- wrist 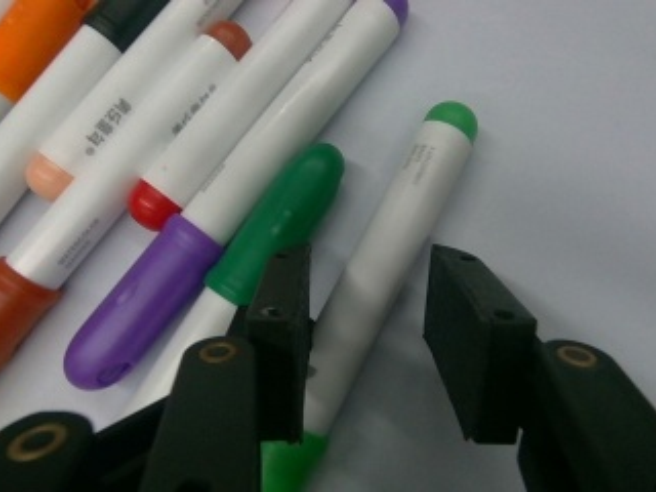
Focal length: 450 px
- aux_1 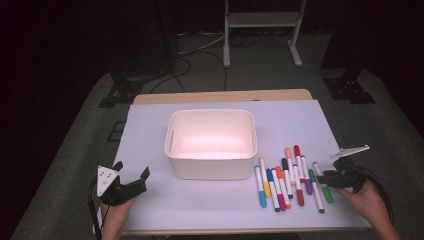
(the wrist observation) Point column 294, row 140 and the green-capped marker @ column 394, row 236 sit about 38 mm from each other.
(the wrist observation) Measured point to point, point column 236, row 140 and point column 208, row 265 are 35 mm apart.
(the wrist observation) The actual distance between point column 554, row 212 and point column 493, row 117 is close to 32 mm.
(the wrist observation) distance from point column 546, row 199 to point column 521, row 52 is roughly 47 mm
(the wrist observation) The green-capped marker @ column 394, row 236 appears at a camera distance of 112 mm.
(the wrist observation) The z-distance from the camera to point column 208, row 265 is 113 mm.
